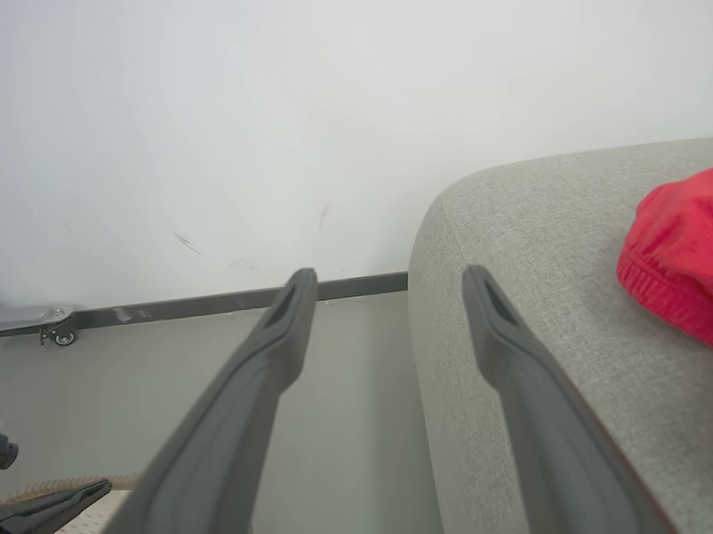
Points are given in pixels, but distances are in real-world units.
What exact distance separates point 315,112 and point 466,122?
24.3 cm

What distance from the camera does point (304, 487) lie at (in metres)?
0.49

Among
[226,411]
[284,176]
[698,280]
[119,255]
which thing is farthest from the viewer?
[119,255]

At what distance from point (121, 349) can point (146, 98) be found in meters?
0.50

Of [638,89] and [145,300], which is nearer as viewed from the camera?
[638,89]

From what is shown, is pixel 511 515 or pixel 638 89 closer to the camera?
pixel 511 515

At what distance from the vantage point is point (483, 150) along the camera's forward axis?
2.053ft

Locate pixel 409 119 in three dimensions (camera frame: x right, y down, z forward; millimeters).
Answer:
(87, -236, 604)

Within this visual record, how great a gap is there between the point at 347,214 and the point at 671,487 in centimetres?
62.6

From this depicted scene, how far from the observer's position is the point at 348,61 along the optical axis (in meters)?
0.56

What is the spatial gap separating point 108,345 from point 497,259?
2.777 feet

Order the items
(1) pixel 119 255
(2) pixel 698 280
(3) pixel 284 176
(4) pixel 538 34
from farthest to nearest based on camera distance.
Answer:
1. (1) pixel 119 255
2. (3) pixel 284 176
3. (4) pixel 538 34
4. (2) pixel 698 280

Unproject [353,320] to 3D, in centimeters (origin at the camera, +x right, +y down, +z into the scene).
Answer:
(-0.3, 11.1, 75.6)

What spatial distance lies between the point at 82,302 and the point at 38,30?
1.711ft

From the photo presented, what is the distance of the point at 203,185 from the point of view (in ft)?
2.22

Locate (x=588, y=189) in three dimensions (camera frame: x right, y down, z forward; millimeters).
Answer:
(185, -62, 286)

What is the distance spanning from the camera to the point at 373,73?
1.856 ft

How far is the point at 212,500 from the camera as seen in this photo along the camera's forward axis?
55mm

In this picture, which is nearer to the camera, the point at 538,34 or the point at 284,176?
the point at 538,34

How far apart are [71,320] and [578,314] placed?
3.146ft

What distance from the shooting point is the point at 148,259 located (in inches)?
30.04

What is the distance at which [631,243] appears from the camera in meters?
0.17

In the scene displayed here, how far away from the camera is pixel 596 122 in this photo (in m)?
0.59
